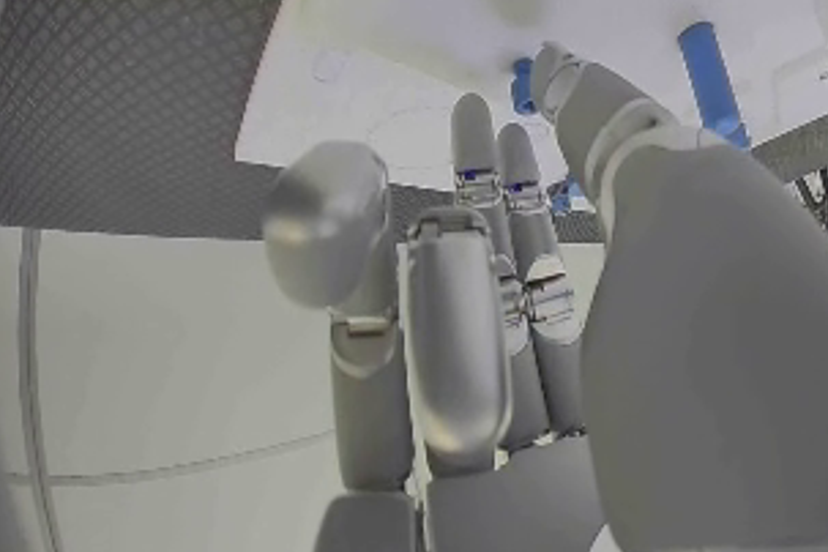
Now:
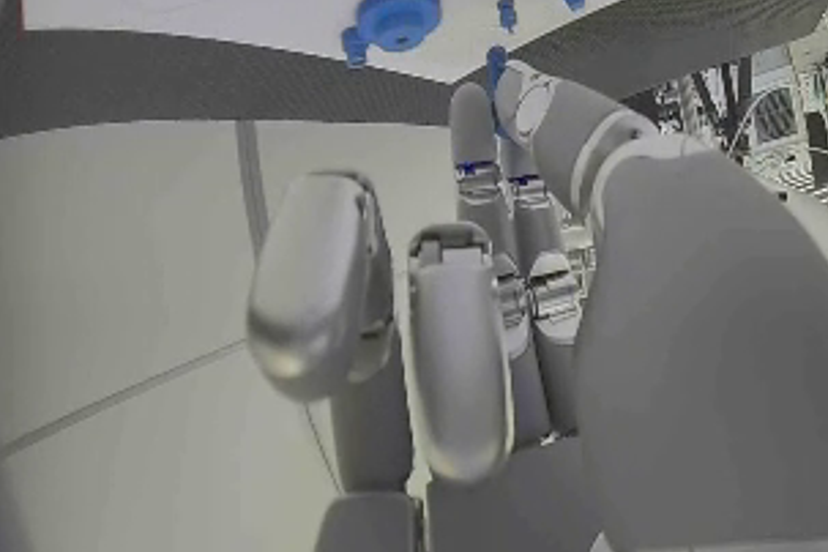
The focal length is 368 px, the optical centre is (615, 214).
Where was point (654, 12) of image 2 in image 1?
[786, 137]
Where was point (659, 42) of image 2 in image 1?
[782, 158]
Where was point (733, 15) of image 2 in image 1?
out of view
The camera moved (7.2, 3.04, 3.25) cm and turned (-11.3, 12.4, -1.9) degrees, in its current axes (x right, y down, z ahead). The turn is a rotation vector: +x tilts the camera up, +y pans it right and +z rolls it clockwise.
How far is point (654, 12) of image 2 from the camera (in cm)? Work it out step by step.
In image 1: (786, 137)
Lens distortion: too large to triangulate
Estimated depth ≈ 37.7 cm
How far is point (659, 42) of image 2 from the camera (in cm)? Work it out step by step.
In image 1: (782, 158)
Lens distortion: too large to triangulate
Estimated depth ≈ 47.3 cm
